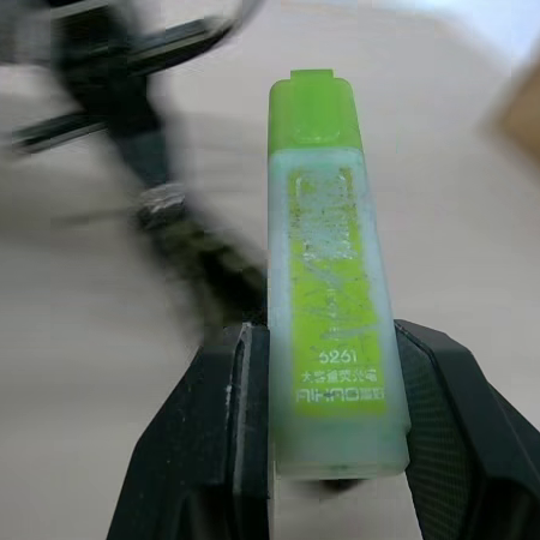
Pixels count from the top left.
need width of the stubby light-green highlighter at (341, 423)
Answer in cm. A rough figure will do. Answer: 2 centimeters wide.
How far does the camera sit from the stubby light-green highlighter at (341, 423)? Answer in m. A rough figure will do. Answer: The stubby light-green highlighter at (341, 423) sits about 0.08 meters away.
